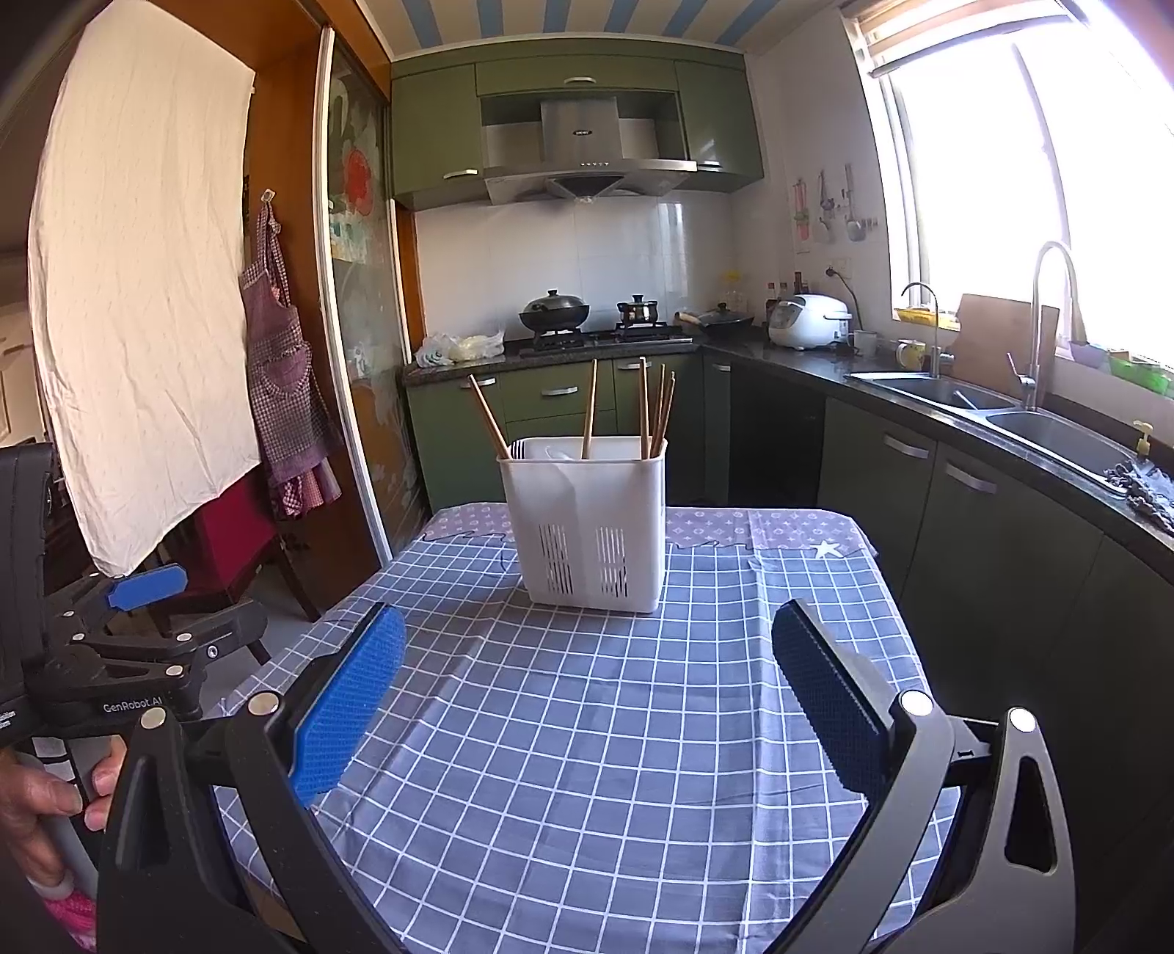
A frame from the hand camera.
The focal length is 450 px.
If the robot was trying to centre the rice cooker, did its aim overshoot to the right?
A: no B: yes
A
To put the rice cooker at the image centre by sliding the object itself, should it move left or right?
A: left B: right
A
